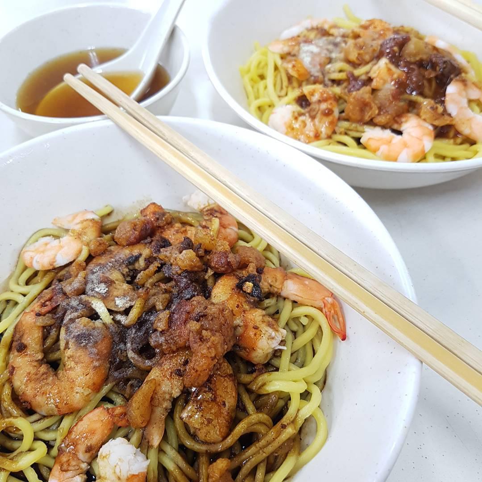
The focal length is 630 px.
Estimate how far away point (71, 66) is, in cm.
38.9
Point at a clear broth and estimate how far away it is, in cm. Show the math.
Location: (67, 94)
Edge pixels: (18, 96), (164, 68)
Apparent size = √((164 − 18)² + (96 − 68)²) = 149 px
Real size ≈ 8.8 cm
Distance = focal length × real size ÷ apparent size = 630 × 8.8 ÷ 149 = 37.2 cm
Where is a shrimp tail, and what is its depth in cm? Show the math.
Location: (335, 317)
Edge pixels: (326, 297), (344, 340)
Apparent size = √((344 − 326)² + (340 − 297)²) = 47 px
Real size ≈ 1.9 cm
Distance = focal length × real size ÷ apparent size = 630 × 1.9 ÷ 47 = 25.5 cm
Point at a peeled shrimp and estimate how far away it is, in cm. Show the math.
Location: (74, 360)
Edge pixels: (52, 289), (56, 414)
Apparent size = √((56 − 52)² + (414 − 289)²) = 125 px
Real size ≈ 5.0 cm
Distance = focal length × real size ÷ apparent size = 630 × 5.0 ÷ 125 = 25.2 cm
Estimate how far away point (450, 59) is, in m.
0.37
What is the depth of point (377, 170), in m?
0.30
